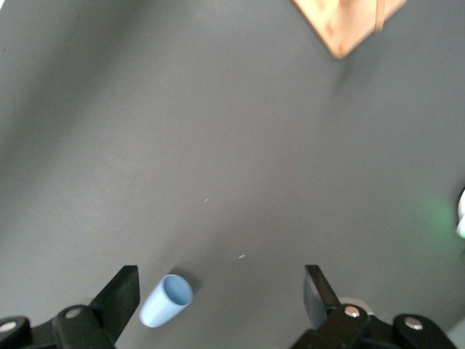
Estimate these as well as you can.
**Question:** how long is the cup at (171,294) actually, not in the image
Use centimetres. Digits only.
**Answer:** 12.8

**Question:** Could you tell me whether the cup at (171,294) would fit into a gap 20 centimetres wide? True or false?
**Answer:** true

